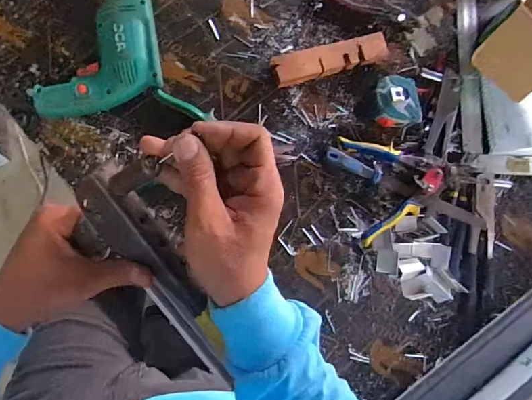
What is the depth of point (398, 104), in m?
0.629
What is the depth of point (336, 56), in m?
0.624
